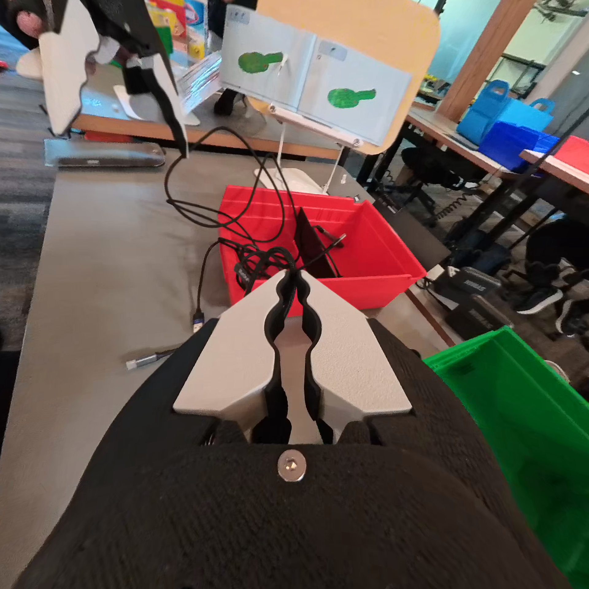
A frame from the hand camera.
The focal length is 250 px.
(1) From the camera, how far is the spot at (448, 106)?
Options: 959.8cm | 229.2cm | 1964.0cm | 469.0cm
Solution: 229.2cm
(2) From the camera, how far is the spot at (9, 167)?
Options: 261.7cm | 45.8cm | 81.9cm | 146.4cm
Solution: 146.4cm
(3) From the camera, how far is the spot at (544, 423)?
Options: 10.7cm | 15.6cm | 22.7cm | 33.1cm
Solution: 33.1cm
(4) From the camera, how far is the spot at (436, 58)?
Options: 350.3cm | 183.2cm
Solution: 350.3cm
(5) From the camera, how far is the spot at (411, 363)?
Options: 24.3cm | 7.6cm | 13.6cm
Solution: 7.6cm
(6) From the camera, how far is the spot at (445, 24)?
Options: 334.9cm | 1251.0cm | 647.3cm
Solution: 334.9cm
